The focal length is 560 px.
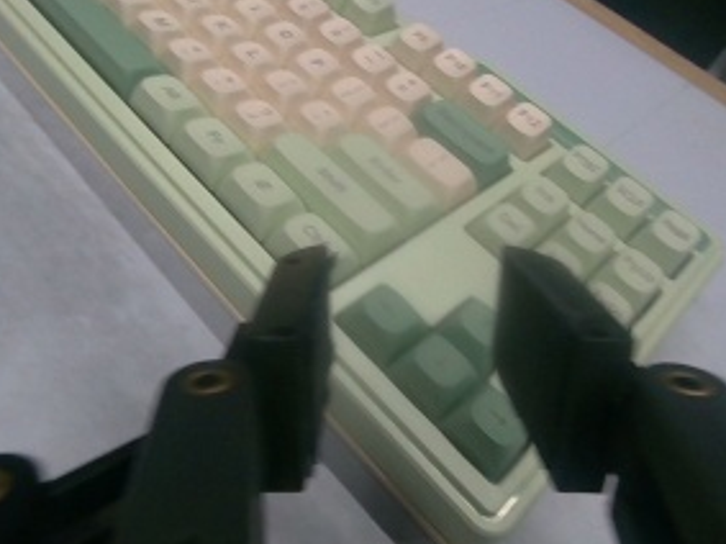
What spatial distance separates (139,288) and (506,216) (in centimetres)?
11.4

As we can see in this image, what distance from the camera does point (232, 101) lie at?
183 millimetres

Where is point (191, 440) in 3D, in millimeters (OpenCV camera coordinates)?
(-19, 19, 62)

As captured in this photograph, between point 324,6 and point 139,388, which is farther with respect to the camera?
point 324,6

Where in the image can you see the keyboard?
(316,111)

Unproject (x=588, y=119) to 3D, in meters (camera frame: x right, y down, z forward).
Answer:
(0.122, -0.082, 0.299)

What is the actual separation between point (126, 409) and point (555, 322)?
0.110m

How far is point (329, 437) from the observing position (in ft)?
0.493

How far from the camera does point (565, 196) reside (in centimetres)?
18.6

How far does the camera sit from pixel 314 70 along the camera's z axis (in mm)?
203

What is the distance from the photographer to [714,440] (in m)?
0.060

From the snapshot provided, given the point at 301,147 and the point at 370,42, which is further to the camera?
the point at 370,42

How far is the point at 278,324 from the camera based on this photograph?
0.260ft

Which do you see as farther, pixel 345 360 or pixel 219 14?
pixel 219 14

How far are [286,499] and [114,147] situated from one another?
0.117 metres

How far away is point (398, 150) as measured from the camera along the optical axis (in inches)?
7.51

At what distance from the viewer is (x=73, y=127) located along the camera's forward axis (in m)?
0.190

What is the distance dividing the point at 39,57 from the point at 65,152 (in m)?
0.033
